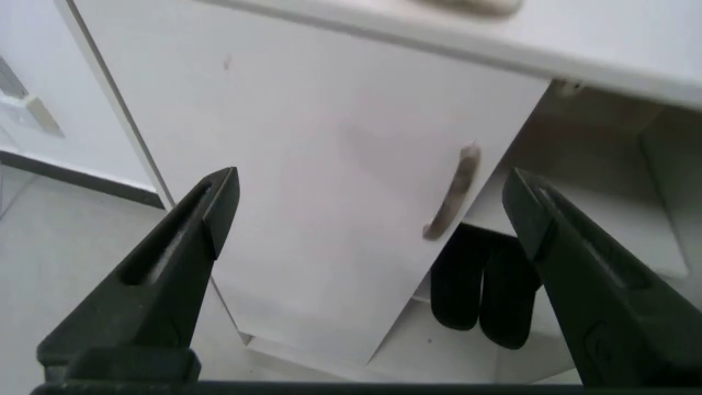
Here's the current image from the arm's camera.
Depth of the spot at <613, 324> from the viewer in mm? Answer: 74 mm
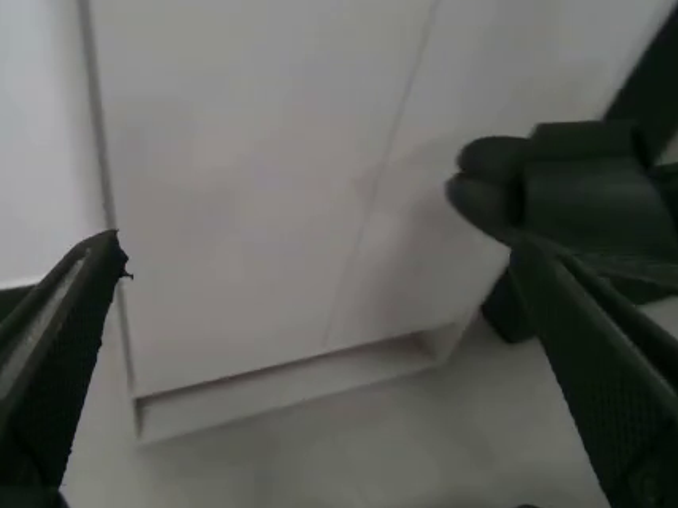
Depth of the floor at <294, 467> from the viewer in mm? Answer: 652 mm
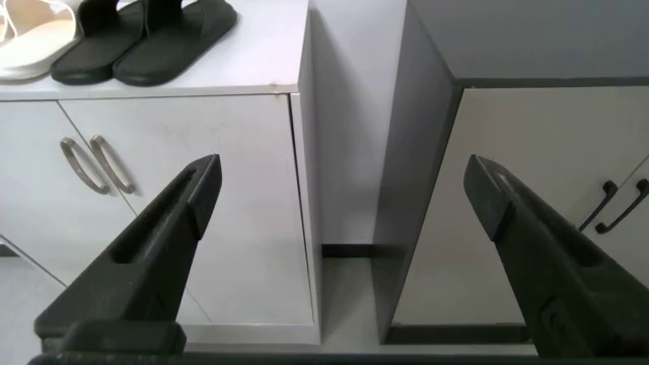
Depth of the spot at <80, 20> from the viewer in mm? Answer: 413 mm
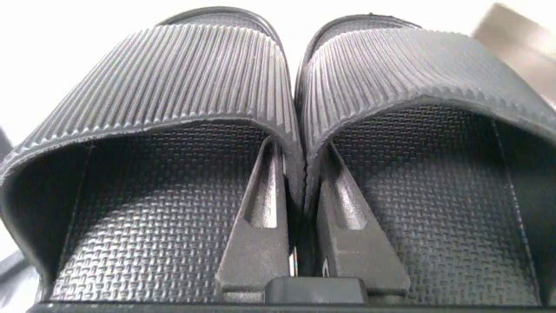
Depth of the spot at <461, 155> from the viewer in mm? Answer: 121 mm
